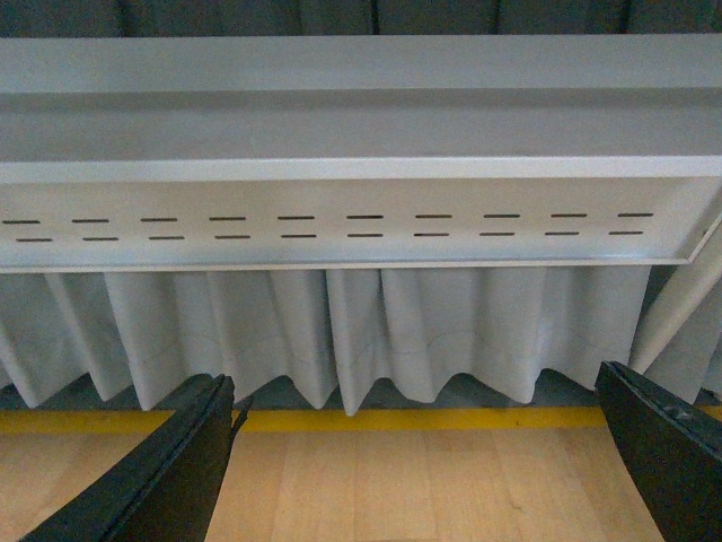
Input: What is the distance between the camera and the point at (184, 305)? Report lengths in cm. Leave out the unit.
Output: 75.1
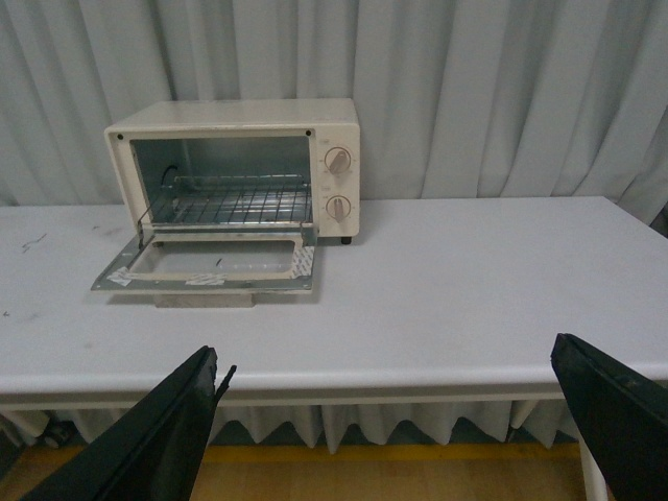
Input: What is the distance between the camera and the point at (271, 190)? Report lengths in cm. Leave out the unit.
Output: 76.5
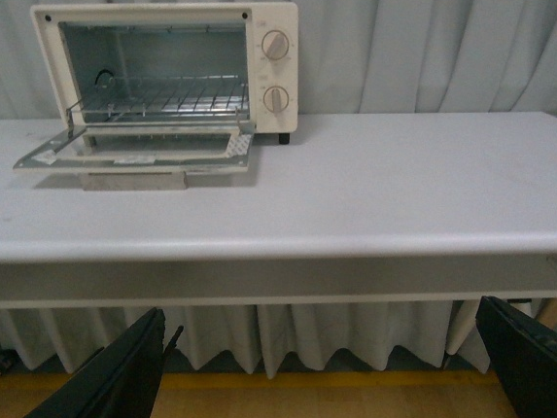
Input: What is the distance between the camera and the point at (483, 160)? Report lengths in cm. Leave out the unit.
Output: 60.2
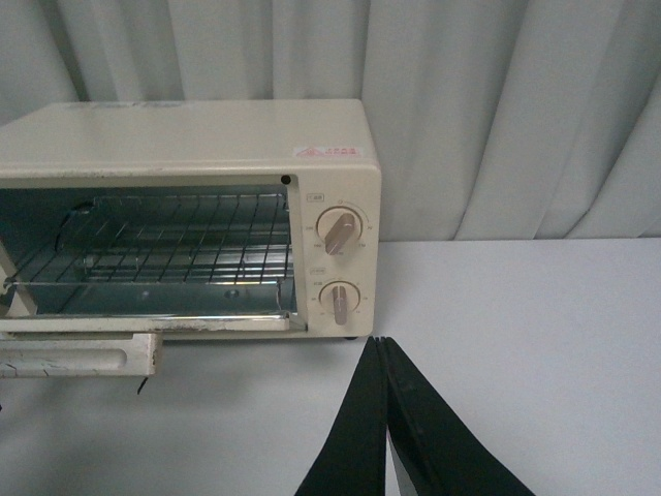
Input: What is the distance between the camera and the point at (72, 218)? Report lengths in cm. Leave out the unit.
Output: 44.8
